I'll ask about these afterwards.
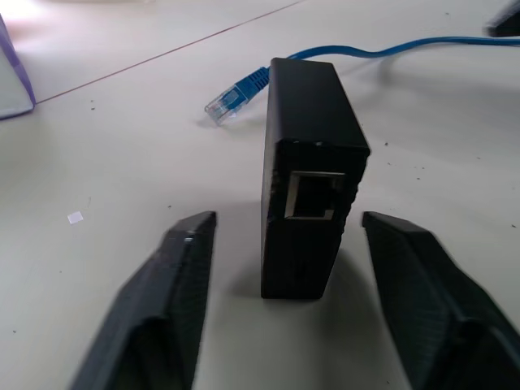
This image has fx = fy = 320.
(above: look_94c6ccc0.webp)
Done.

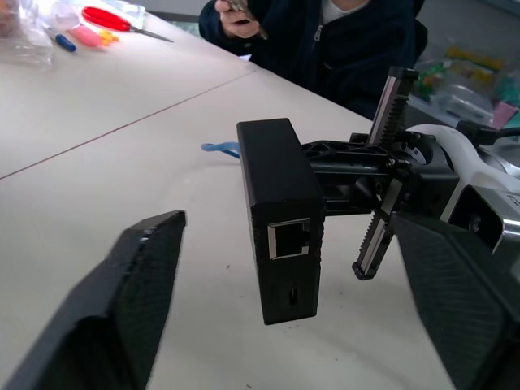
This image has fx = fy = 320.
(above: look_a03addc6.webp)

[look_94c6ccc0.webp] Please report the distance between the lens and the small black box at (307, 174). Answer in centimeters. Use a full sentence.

The small black box at (307, 174) is at a depth of 7.5 cm.

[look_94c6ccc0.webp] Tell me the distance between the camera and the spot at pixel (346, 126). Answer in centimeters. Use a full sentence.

From where the picture was taken, the spot at pixel (346, 126) is about 7.7 cm away.

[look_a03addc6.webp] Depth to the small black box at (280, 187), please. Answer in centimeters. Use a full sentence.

Looking through the camera, the small black box at (280, 187) is about 10.3 cm away.

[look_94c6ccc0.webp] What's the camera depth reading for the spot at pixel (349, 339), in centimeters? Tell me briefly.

The spot at pixel (349, 339) sits 8.6 cm from the camera.

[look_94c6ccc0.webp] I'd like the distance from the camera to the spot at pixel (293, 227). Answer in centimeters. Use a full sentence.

The camera sees the spot at pixel (293, 227) at a depth of 8.5 cm.

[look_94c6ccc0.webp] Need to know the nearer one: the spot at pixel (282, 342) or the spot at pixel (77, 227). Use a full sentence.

Between the spot at pixel (77, 227) and the spot at pixel (282, 342), the nearer to the camera turns out to be the spot at pixel (282, 342).

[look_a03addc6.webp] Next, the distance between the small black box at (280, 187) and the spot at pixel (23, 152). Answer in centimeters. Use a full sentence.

The straight-line distance between the small black box at (280, 187) and the spot at pixel (23, 152) is 26.9 cm.

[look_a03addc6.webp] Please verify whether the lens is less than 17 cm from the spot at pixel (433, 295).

Yep

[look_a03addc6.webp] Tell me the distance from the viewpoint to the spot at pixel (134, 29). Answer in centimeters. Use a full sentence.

Measured from the camera, the spot at pixel (134, 29) is 62.6 cm away.

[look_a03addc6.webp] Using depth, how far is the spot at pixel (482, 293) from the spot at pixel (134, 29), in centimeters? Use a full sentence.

Measured in 3D, the distance from the spot at pixel (482, 293) to the spot at pixel (134, 29) is 72.5 cm.

